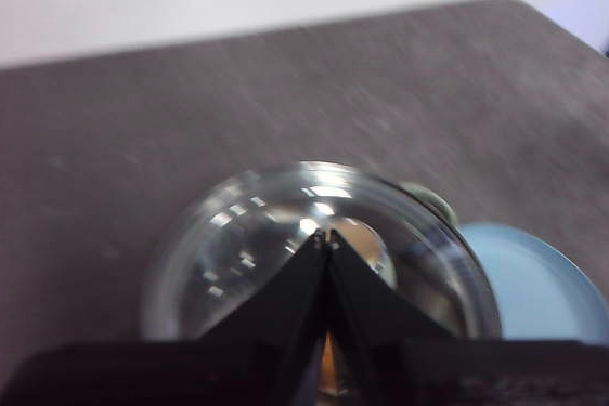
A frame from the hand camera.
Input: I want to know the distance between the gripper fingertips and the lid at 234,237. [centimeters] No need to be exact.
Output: 26 centimetres
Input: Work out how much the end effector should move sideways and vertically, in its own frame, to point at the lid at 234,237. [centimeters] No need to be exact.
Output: 7 centimetres left, 13 centimetres down
